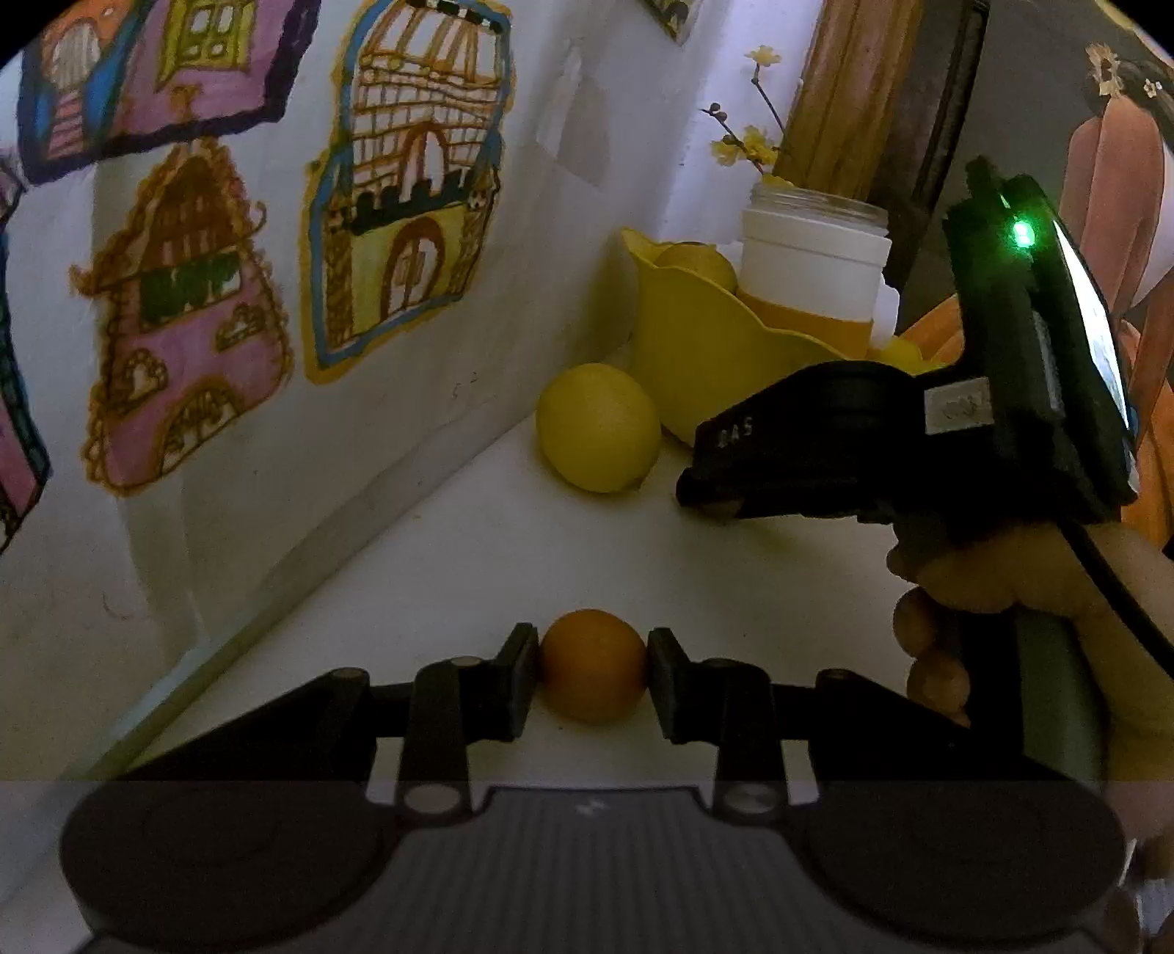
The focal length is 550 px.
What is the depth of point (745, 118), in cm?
30.2
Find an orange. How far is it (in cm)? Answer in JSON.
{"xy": [593, 672], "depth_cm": 13.6}
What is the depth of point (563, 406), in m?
0.229
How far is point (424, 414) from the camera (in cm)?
17.6
